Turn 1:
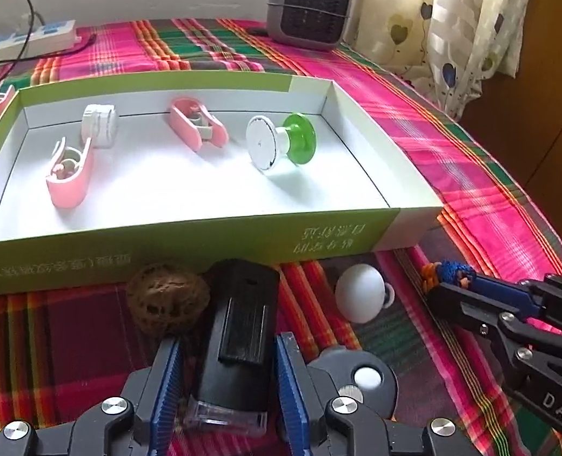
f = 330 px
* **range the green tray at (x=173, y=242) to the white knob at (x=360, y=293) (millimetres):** 79
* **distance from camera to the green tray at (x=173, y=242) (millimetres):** 123
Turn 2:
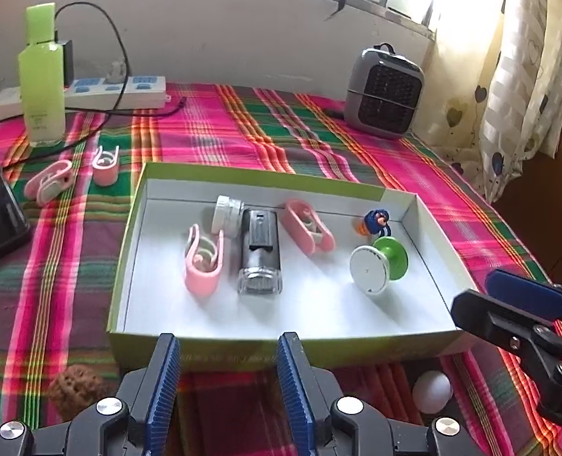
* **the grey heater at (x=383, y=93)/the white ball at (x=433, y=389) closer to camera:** white ball
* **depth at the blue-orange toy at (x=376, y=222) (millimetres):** 268
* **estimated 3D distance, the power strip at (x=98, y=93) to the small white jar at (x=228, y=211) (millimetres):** 280
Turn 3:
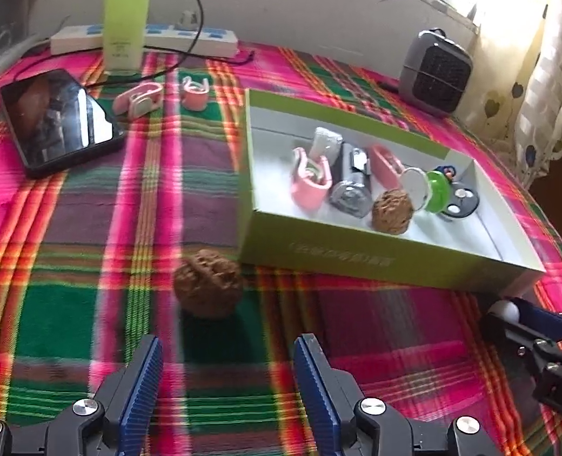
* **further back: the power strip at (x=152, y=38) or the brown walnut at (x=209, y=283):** power strip
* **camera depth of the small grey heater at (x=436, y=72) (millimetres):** 451
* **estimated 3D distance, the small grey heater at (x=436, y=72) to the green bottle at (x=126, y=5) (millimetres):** 443
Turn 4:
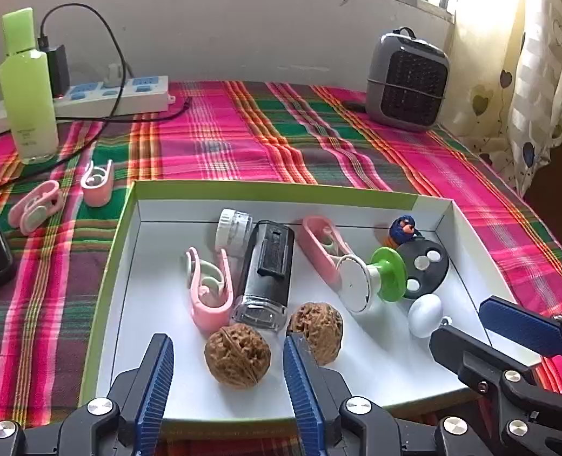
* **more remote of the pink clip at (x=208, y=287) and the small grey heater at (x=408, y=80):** small grey heater
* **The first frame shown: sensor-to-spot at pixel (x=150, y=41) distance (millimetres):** 350
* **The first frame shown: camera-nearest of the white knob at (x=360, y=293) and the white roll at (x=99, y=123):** white knob
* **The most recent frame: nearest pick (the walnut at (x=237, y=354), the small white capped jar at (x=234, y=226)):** walnut
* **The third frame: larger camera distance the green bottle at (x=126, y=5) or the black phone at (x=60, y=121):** green bottle
